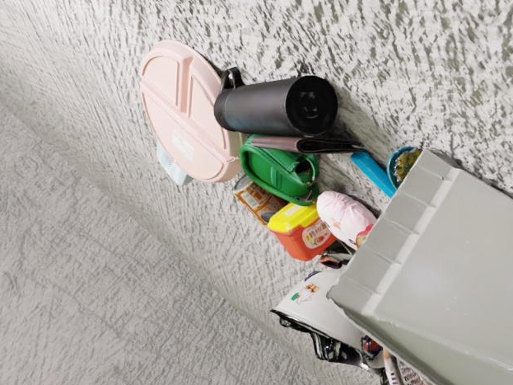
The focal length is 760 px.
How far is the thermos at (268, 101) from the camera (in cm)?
94.9
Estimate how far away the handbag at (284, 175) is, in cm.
108.7
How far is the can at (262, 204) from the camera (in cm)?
135.0
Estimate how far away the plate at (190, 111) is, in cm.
114.1
